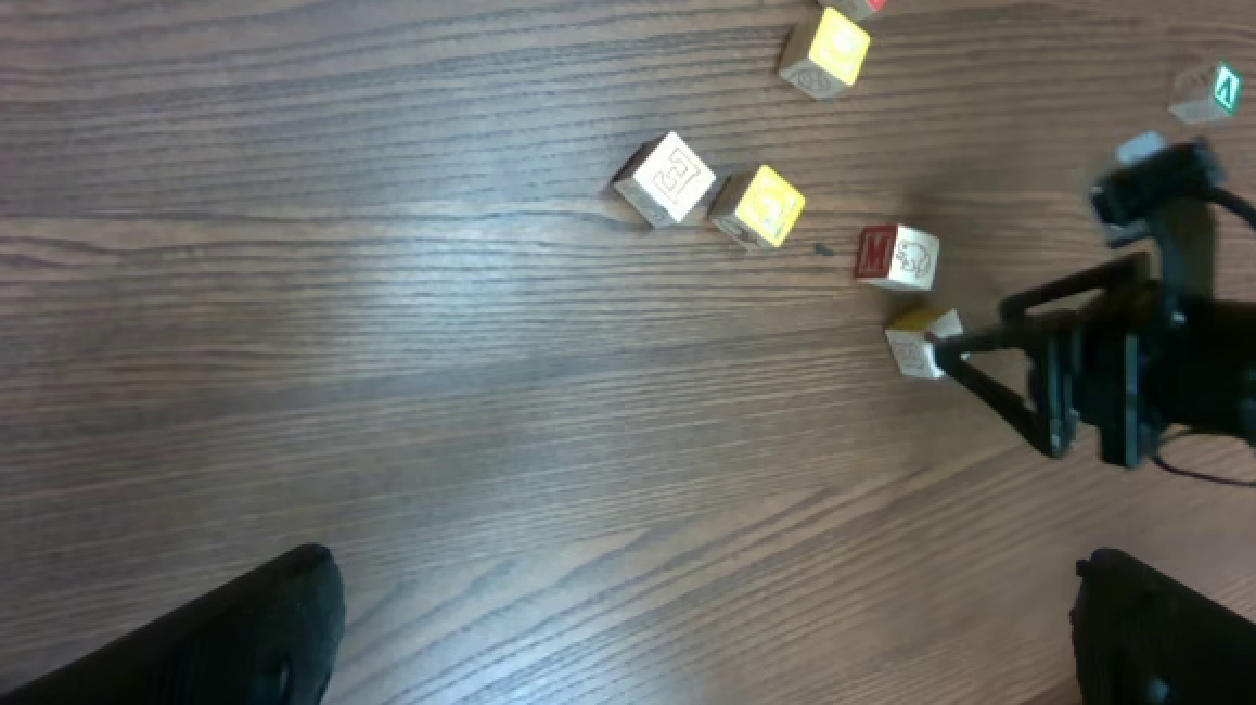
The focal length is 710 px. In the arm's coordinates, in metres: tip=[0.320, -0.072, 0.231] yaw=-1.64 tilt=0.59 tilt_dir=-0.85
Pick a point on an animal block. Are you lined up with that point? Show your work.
Animal block: pixel (827, 50)
Going straight down, the gripper lands at: (462, 387)
Error right in the image ≈ 0.169 m
Error up in the image ≈ 0.163 m
Image right, in the arm's axes = (cos(yaw), sin(yaw)) = (cos(-1.64), sin(-1.64)) = (-0.069, -0.998)
Image up, in the arm's axes = (-sin(yaw), cos(yaw)) = (0.998, -0.069)
Move = error right × image right + error up × image up = 0.169 × (-0.069, -0.998) + 0.163 × (0.998, -0.069) = (0.151, -0.180) m
Goal = tip + move = (0.320, -0.072) + (0.151, -0.180) = (0.471, -0.252) m
Distance to move = √(0.151² + (-0.180)²) = 0.235 m
Lined up (within 0.02 m)? 0.235 ≥ 0.02, so no
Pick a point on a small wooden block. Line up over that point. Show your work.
Small wooden block: pixel (899, 254)
Going straight down, the gripper lands at: (462, 387)
Error right in the image ≈ 0.216 m
Error up in the image ≈ 0.064 m
Image right, in the arm's axes = (cos(yaw), sin(yaw)) = (cos(-1.64), sin(-1.64)) = (-0.069, -0.998)
Image up, in the arm's axes = (-sin(yaw), cos(yaw)) = (0.998, -0.069)
Move = error right × image right + error up × image up = 0.216 × (-0.069, -0.998) + 0.064 × (0.998, -0.069) = (0.049, -0.220) m
Goal = tip + move = (0.320, -0.072) + (0.049, -0.220) = (0.369, -0.292) m
Distance to move = √(0.049² + (-0.220)²) = 0.225 m
Lined up to begin with (within 0.02 m)? 0.225 ≥ 0.02, so no
